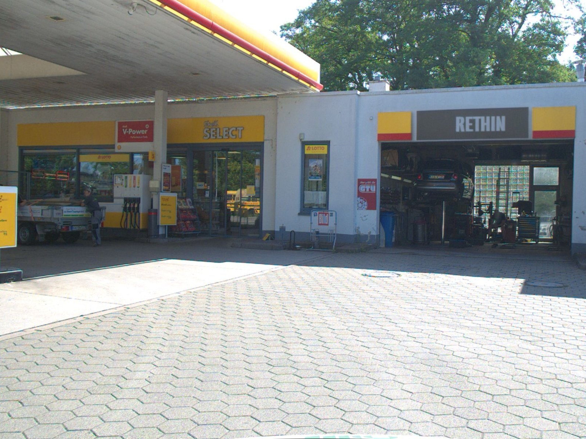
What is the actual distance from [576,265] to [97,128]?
16.7 m

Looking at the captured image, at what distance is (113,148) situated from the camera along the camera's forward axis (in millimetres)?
21677

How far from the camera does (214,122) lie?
19.8 m

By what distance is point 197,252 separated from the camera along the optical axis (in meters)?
14.1

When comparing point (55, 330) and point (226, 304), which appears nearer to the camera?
point (55, 330)

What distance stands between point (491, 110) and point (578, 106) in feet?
7.32

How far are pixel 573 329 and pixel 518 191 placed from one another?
63.5 ft

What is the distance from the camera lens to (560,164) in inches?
938

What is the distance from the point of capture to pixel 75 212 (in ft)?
56.1

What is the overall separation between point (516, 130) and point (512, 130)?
4.4 inches

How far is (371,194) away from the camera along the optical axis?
58.3 ft

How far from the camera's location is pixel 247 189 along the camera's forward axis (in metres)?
23.7

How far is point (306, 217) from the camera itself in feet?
60.1

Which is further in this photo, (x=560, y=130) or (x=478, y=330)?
(x=560, y=130)

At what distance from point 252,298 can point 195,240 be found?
9.99 meters

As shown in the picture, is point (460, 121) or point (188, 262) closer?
point (188, 262)

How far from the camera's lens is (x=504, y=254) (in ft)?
46.8

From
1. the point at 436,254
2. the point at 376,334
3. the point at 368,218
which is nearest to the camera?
the point at 376,334

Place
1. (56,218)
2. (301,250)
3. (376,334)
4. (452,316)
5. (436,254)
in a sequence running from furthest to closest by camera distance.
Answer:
1. (56,218)
2. (301,250)
3. (436,254)
4. (452,316)
5. (376,334)

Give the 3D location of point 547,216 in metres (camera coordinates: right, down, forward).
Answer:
(10.57, -0.11, 24.11)

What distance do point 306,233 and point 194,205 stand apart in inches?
173

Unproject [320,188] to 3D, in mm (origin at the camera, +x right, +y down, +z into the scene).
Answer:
(859, -919, 18252)

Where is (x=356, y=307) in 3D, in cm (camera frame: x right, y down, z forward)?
(81, 107, 751)
